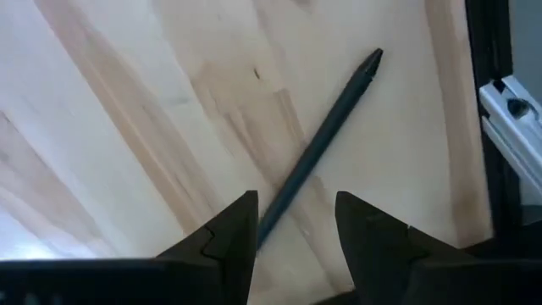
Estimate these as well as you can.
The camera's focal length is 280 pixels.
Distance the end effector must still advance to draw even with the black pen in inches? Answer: 2.2
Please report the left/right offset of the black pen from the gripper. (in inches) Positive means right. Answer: 1.5
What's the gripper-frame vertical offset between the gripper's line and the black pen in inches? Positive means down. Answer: -1.8
